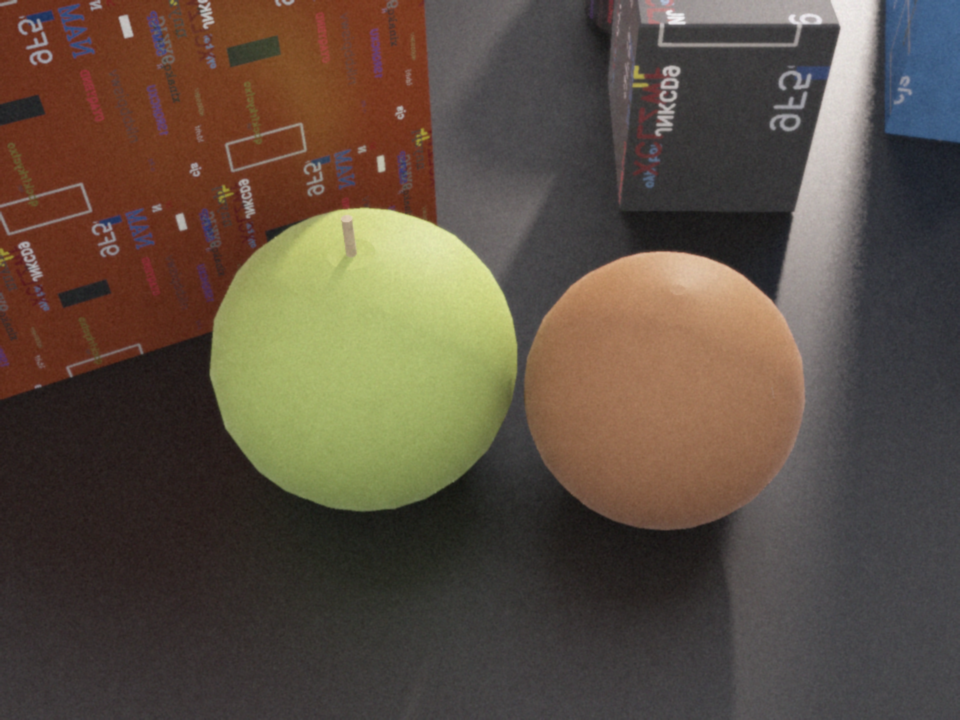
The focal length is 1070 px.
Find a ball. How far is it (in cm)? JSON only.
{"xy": [664, 390], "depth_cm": 22.7}
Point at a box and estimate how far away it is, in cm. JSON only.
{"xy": [717, 101], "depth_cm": 32.6}
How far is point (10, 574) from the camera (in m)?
0.266
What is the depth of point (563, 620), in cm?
25.5
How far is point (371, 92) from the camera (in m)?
0.290
